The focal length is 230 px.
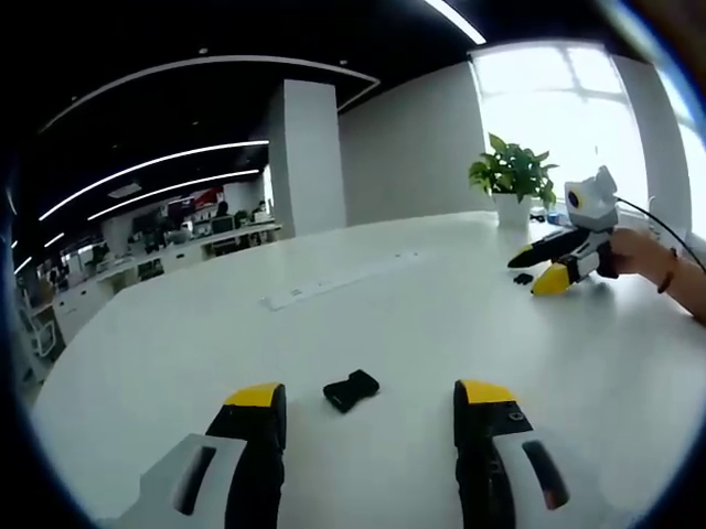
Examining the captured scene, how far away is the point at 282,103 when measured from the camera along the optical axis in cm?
208.7

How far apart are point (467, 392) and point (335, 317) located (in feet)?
0.479

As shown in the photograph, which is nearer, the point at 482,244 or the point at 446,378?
the point at 446,378

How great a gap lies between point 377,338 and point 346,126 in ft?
12.518

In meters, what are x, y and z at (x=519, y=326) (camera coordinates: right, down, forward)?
(0.131, 0.044, 0.159)

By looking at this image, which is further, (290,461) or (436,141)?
(436,141)

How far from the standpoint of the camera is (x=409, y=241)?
52.4 cm

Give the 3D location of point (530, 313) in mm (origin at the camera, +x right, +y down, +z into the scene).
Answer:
(157, 37, 174)

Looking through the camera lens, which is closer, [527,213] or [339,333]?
[339,333]

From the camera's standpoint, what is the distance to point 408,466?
0.070m

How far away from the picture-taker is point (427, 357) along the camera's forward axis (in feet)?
0.474

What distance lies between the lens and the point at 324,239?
671mm

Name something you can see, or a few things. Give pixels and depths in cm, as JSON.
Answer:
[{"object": "flat white strip", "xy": [342, 279], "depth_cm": 31.5}, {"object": "white pillar", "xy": [303, 160], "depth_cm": 239.5}, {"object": "buckle", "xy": [351, 389], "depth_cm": 11.6}, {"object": "white table", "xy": [364, 320], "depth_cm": 20.4}, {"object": "potted green plant", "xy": [514, 182], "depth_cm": 61.7}]

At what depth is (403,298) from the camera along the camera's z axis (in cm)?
24.2

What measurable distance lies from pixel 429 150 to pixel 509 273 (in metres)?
2.487

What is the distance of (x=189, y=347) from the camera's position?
167mm

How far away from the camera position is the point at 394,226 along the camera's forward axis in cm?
80.4

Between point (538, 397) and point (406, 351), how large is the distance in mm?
96
